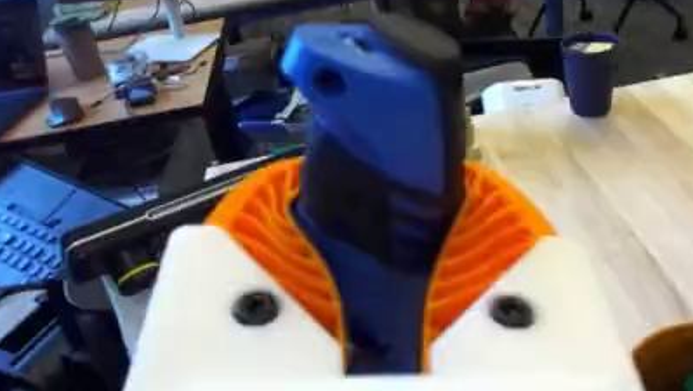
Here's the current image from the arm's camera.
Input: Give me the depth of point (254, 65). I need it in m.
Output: 2.661 m.
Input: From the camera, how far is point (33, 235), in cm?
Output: 84.1 cm.
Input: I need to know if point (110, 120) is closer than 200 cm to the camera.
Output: Yes.
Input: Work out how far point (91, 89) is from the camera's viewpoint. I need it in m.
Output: 1.675 m.
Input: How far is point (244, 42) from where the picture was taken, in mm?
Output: 2842 mm.
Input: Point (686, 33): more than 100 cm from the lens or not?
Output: Yes.
